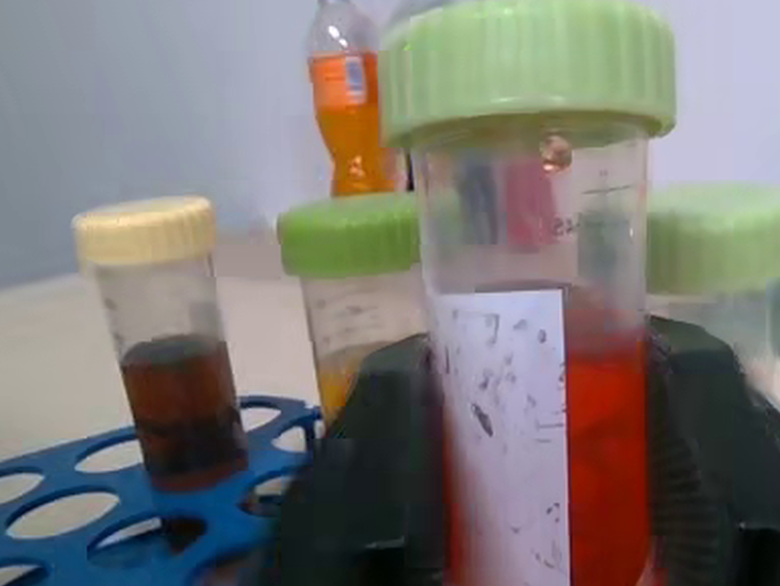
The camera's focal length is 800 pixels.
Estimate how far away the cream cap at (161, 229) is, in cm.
19.0
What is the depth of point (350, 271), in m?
0.153
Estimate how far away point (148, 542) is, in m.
0.199
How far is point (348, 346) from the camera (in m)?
0.163
